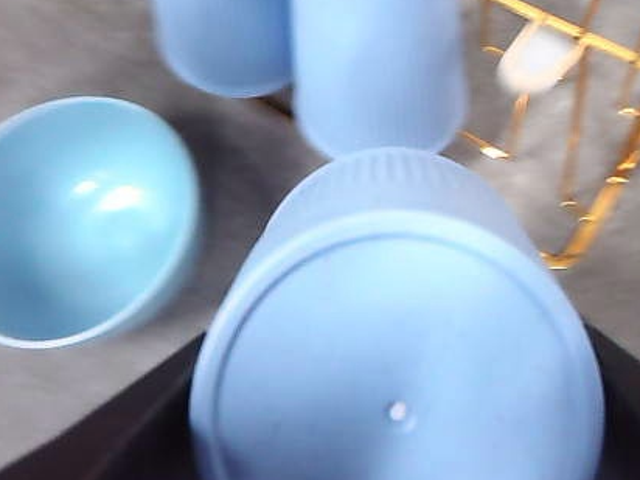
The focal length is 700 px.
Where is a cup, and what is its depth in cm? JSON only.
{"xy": [375, 16], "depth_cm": 24.7}
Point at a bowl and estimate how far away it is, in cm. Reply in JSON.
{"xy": [64, 222], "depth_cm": 36.1}
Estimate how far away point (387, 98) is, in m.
0.284
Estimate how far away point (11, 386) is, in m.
0.344
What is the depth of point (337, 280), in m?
0.089
